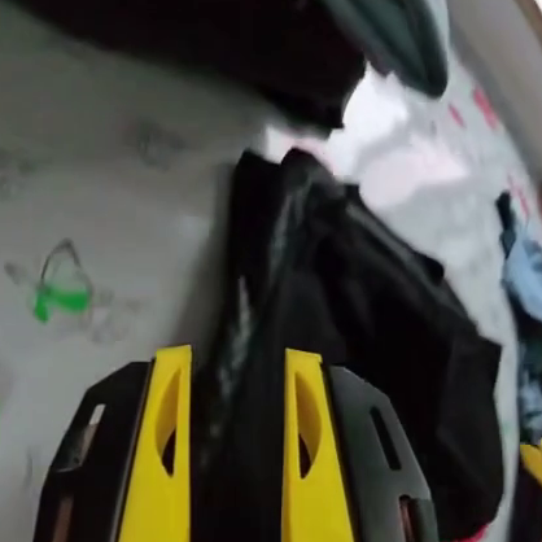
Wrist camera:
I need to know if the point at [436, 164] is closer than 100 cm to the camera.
yes
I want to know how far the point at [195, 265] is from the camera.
about 28 cm
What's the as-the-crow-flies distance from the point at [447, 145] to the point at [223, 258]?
about 71 cm
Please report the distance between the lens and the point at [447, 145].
about 78 cm
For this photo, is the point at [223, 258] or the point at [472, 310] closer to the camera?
the point at [223, 258]
